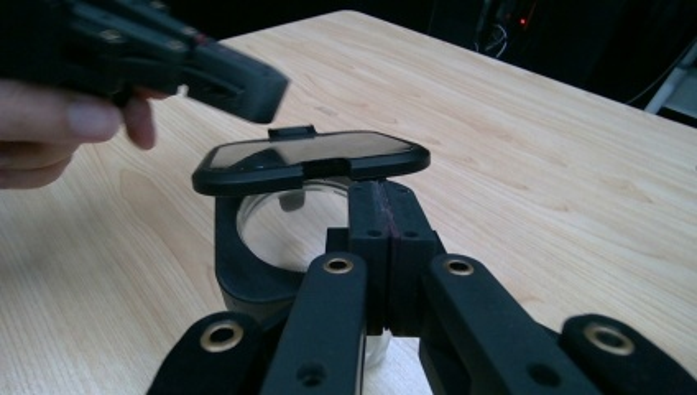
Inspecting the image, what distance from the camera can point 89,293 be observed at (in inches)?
7.86

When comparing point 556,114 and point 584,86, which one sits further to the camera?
point 584,86

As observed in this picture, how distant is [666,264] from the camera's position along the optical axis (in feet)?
0.781

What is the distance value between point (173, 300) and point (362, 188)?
152 millimetres

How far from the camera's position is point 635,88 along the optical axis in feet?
4.624

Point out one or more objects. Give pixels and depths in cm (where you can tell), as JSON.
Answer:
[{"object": "black collar", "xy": [239, 272], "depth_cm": 11.8}, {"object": "glossy black flip lid", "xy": [313, 155]}]

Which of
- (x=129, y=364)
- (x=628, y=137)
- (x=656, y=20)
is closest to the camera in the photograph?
(x=129, y=364)

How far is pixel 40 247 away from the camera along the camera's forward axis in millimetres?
221

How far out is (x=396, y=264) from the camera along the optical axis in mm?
79

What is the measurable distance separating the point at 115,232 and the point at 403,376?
19.9 cm

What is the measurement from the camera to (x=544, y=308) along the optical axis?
208 mm

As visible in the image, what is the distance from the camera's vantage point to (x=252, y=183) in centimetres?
12.6

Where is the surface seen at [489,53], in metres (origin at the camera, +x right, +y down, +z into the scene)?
(0.700, -0.713, 1.765)

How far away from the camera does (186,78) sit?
0.144 m

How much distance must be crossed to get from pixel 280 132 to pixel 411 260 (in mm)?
118

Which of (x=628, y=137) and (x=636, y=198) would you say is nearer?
(x=636, y=198)

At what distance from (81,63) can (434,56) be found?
1.450ft

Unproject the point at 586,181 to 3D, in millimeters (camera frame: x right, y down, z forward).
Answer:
(201, -13, 299)
